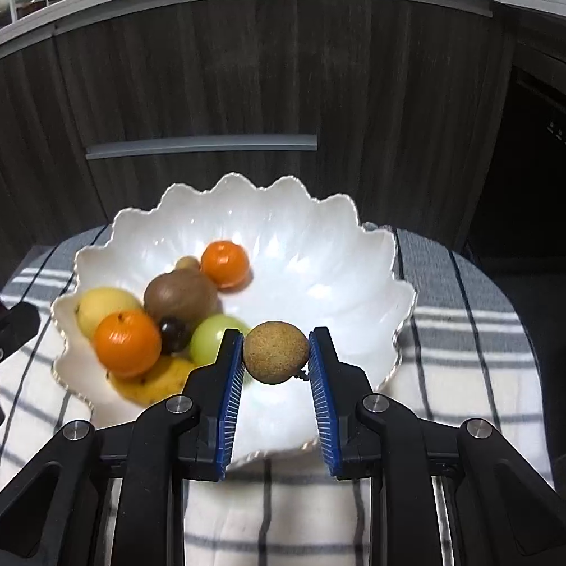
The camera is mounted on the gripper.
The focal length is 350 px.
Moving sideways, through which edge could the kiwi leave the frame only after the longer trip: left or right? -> Right.
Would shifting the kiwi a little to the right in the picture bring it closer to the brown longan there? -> Yes.
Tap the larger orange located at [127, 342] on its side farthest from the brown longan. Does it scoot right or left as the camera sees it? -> Right.
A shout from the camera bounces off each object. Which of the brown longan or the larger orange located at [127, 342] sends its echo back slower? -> The larger orange.
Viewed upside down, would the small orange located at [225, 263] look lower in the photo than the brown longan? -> Yes.
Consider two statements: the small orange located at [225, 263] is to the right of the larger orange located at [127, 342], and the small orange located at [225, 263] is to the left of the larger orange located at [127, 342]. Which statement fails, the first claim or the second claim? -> The second claim.
